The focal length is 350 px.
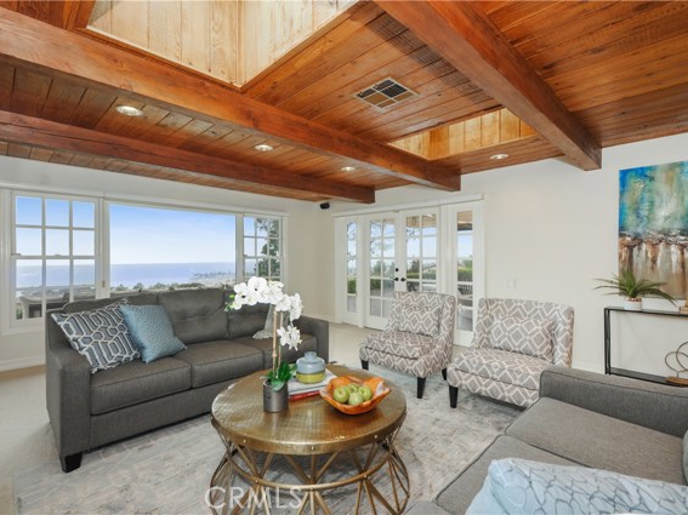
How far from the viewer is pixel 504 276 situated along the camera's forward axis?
14.8 ft

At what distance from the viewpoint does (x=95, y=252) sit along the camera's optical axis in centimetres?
431

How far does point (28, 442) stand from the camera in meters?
2.25

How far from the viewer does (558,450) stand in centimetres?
145

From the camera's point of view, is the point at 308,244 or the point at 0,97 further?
the point at 308,244

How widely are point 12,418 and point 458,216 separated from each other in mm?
5098

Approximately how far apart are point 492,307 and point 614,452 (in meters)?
1.77

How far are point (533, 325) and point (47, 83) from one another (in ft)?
12.4

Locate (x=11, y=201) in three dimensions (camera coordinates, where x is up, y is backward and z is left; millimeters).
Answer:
(620, -3752, 3692)

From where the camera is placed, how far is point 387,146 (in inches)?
138

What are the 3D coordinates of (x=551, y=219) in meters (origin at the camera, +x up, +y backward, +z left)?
(0.43, -4.12, -2.38)

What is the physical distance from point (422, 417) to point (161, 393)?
6.18 feet

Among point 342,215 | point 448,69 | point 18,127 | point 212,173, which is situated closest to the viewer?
point 448,69

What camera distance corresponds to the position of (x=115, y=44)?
6.10 feet

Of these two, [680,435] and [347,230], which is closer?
[680,435]

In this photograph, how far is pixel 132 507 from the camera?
66.6 inches

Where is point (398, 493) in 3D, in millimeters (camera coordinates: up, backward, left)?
(-1221, -1821, -279)

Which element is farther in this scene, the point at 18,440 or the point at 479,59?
the point at 18,440

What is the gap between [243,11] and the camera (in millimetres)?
2343

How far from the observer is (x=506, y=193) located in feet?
14.7

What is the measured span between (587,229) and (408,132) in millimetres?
2317

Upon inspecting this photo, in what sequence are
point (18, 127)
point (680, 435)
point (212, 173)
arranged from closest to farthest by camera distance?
point (680, 435), point (18, 127), point (212, 173)

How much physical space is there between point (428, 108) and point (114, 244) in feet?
13.7
